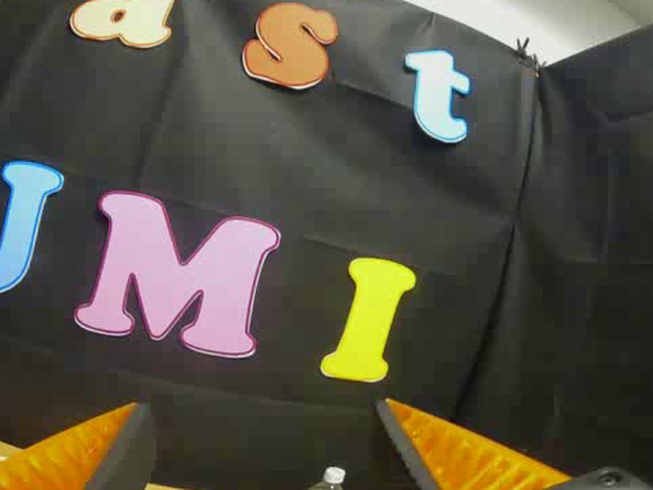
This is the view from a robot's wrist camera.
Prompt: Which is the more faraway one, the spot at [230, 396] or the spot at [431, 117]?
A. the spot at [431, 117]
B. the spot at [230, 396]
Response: A.

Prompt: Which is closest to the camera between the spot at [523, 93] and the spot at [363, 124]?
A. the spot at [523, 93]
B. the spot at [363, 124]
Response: B.

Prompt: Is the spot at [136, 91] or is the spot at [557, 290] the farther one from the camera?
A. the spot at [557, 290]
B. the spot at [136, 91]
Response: A.

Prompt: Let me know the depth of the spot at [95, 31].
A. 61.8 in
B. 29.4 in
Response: B.

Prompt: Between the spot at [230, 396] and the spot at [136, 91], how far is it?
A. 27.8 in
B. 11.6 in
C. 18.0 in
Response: A.

